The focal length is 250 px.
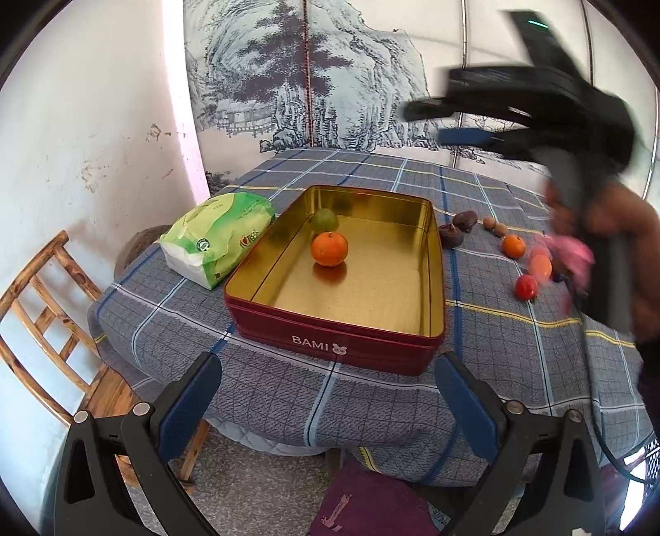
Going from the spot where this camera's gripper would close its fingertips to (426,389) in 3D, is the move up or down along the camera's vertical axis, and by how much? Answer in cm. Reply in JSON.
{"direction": "down", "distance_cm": 4.8}

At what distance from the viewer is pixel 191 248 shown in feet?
0.833

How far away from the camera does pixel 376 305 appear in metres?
0.248

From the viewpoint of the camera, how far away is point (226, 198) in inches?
11.66

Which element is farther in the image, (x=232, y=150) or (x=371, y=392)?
(x=232, y=150)

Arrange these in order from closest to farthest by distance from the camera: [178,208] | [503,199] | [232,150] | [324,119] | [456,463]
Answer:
[456,463], [503,199], [324,119], [232,150], [178,208]

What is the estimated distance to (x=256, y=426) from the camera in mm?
168

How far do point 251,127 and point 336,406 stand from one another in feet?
3.070

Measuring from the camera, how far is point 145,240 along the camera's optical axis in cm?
74.8

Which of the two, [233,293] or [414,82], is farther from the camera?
[414,82]

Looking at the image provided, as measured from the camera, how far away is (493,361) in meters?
0.189

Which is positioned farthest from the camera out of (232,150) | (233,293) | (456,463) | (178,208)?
(178,208)

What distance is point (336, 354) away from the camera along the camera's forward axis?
19.4 cm

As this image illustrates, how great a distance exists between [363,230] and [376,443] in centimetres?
27.2

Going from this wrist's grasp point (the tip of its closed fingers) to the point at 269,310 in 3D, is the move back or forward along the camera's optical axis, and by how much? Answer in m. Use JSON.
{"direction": "forward", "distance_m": 0.049}

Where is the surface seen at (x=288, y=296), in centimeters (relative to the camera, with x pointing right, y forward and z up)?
(-4.0, 25.8, -1.7)

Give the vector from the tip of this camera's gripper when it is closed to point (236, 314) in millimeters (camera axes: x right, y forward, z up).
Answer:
(-74, 66, 7)

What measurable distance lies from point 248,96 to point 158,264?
735 mm

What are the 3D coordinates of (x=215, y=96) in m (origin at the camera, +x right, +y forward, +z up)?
(-0.423, 0.696, 0.686)

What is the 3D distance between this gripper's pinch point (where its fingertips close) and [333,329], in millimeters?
43

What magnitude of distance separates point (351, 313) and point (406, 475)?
0.510 feet

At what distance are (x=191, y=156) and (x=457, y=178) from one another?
1022 millimetres

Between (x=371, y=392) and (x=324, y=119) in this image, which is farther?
(x=324, y=119)

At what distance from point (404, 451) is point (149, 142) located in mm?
1125

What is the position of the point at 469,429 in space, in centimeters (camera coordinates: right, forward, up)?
(4.9, 6.7, -5.2)

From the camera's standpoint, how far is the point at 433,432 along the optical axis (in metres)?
0.138

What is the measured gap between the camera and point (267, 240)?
0.262m
